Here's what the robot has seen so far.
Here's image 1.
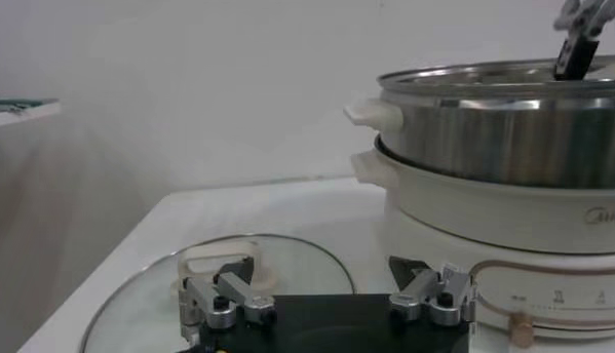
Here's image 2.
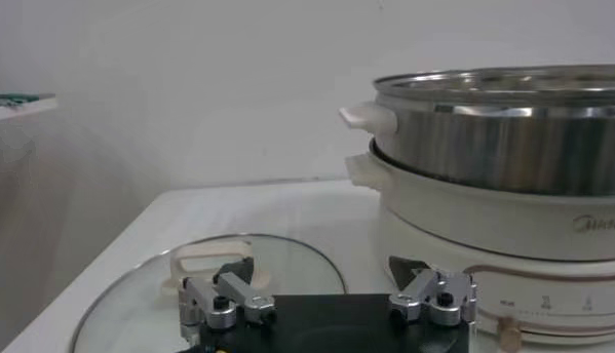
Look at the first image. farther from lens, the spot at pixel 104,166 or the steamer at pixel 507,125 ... the spot at pixel 104,166
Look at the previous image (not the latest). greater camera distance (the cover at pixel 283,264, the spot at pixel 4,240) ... the spot at pixel 4,240
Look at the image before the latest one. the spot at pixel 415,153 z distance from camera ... 303 millimetres
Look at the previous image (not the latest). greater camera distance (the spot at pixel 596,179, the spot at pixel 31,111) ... the spot at pixel 31,111
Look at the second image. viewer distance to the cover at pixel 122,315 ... 361 millimetres
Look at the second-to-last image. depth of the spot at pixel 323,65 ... 645 millimetres
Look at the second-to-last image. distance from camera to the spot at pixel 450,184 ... 281 millimetres
